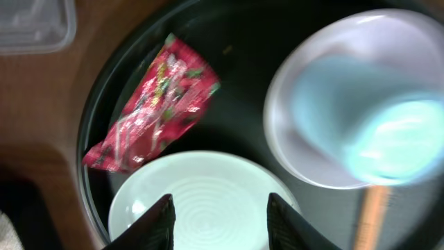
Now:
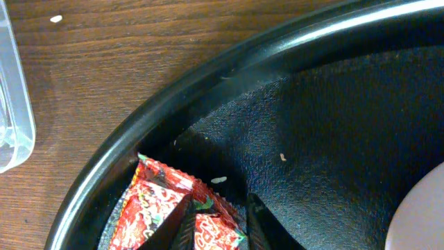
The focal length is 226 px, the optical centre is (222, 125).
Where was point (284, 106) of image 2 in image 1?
[230, 21]
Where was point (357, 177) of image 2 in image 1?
[264, 63]
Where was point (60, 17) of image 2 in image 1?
out of view
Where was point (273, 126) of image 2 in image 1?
[225, 32]
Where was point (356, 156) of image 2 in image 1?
[264, 52]
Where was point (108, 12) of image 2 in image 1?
out of view
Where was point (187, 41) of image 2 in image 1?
out of view
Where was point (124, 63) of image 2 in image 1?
out of view
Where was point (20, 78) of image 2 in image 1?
out of view
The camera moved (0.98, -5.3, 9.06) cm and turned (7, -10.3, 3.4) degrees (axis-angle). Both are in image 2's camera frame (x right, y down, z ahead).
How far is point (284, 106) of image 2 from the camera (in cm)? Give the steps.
Match in image 1: (230, 21)
Lens distortion: small
Corrected for the turn = (230, 21) rotated by (-7, 10.3, -3.4) degrees = (265, 50)
Disparity in y = 50 - 106 = -56 px
Pixels from centre = 50 - 125 = -75 px
Depth = (focal length * move down - pixels from centre * move ahead) / disparity = (226 * (-5.3) - (-75) * 9.06) / (-56) = (-1197.8 - (-679.5)) / (-56) = -518.3 / (-56) = 9.3 cm
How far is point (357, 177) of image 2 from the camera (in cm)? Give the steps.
Match in image 1: (264, 63)
Lens distortion: small
Corrected for the turn = (264, 63) rotated by (-7, 10.3, -3.4) degrees = (303, 86)
Disparity in y = 86 - 177 = -91 px
Pixels from centre = 86 - 125 = -39 px
Depth = (focal length * move down - pixels from centre * move ahead) / disparity = (226 * (-5.3) - (-39) * 9.06) / (-91) = (-1197.8 - (-353.34)) / (-91) = -844.46 / (-91) = 9.3 cm
